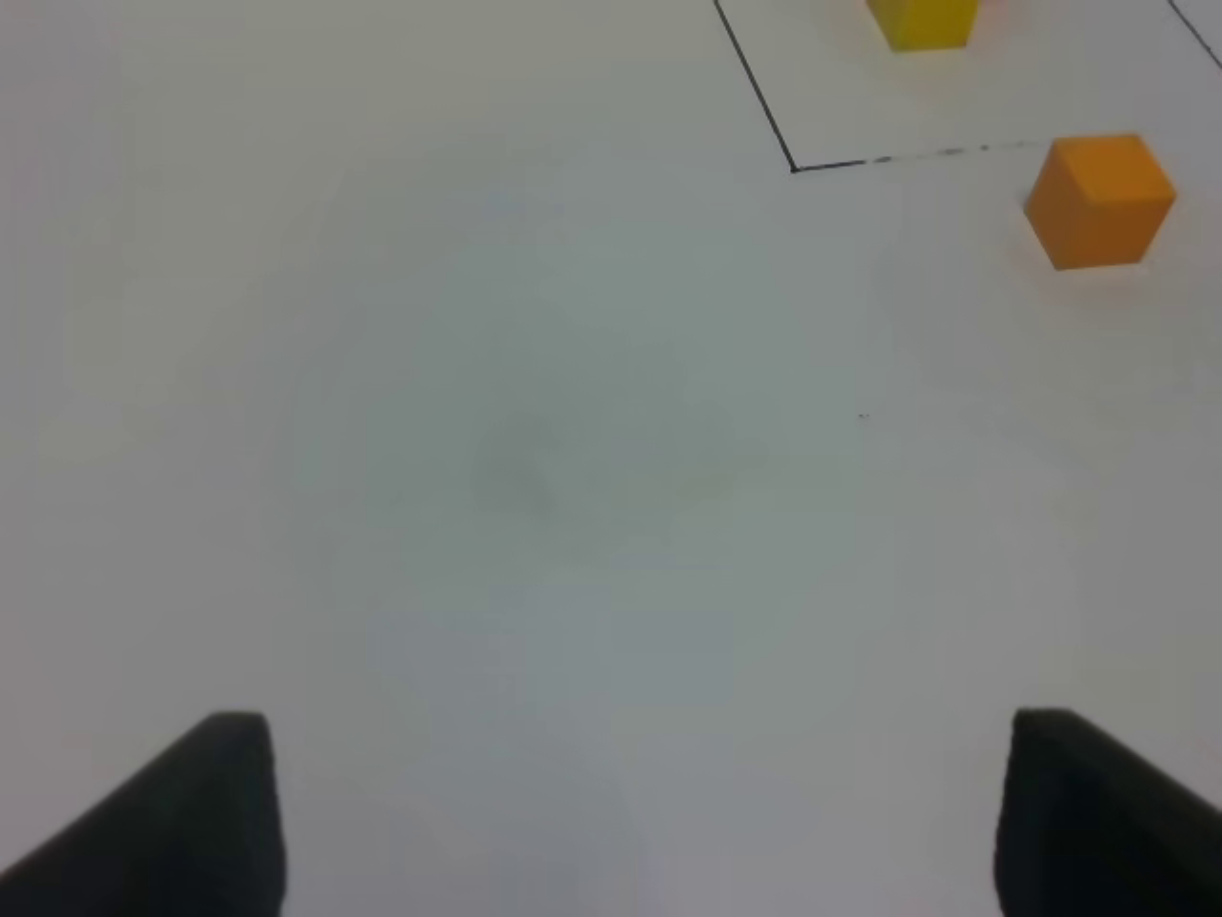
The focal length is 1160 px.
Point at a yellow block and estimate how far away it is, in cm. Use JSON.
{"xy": [923, 37], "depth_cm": 57.8}
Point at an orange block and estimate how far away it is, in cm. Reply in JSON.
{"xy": [1100, 199], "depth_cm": 46.3}
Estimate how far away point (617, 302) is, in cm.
48.1
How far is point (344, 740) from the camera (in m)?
0.37
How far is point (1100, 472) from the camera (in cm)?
43.0
